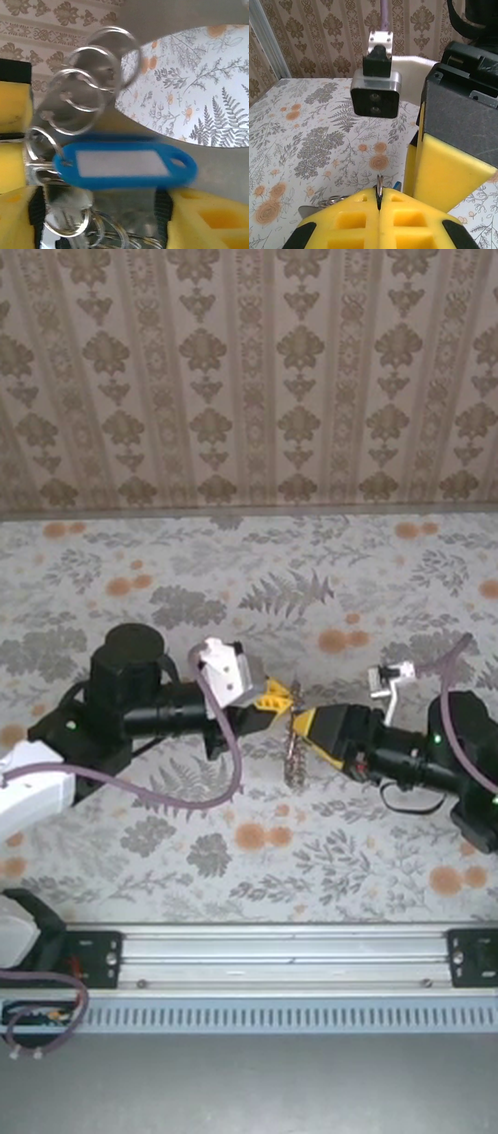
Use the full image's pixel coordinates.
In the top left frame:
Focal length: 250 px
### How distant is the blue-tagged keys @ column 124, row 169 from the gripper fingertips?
2.0 cm, roughly.

